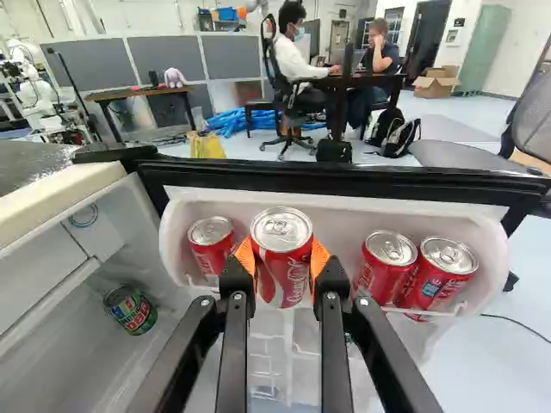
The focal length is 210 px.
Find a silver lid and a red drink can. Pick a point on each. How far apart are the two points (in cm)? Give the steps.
Silver lid: pixel (280, 228), depth ≈ 17.8 cm
Red drink can: pixel (448, 262), depth ≈ 20.9 cm
Difference across the image ≈ 17.7 cm
Depth difference = 20.9 - 17.8 = 3.1 cm
Distance = √(difference across the image² + depth difference²) = √(17.7² + 3.1²) = 18.0 cm
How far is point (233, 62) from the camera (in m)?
3.03
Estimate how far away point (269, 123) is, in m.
3.23
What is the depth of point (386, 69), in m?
2.13
